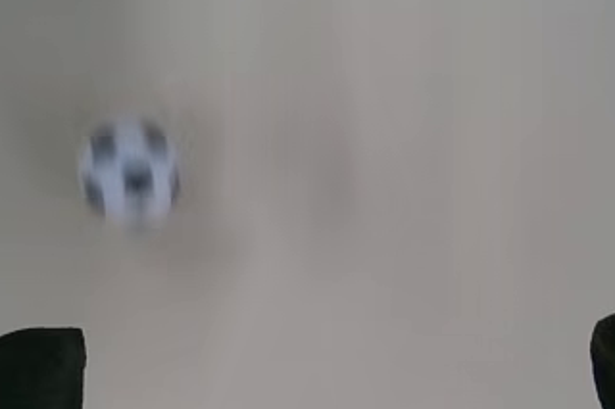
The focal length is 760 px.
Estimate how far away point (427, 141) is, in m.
0.210
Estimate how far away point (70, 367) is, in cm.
9.5
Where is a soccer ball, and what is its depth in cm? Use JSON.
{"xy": [125, 164], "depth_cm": 17.3}
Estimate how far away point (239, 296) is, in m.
0.180
